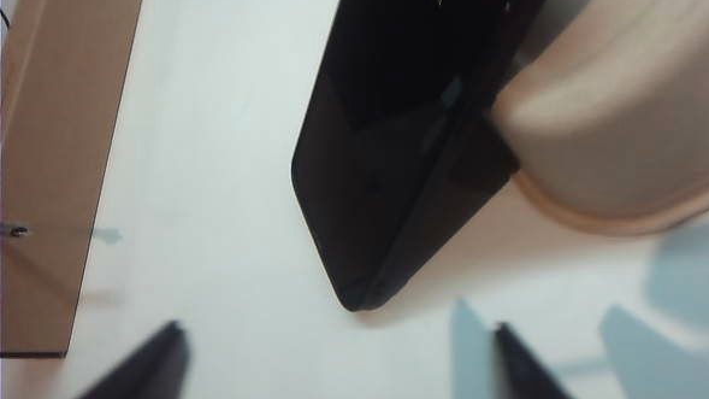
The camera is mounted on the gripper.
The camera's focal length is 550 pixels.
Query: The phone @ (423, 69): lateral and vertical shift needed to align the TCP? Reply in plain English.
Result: You'd go 0.016 m to the right and 0.014 m up.
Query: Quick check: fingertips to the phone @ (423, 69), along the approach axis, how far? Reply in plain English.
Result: Estimated 0.081 m.
